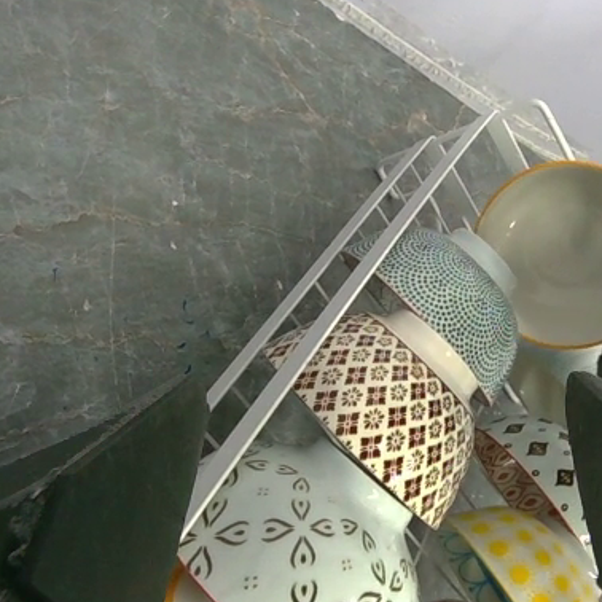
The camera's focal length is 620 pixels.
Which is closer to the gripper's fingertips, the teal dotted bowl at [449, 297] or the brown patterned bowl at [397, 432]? The brown patterned bowl
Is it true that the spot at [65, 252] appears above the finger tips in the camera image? Yes
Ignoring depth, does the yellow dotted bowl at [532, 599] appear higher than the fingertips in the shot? No
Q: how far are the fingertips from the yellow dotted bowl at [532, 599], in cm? Around 20.6 centimeters
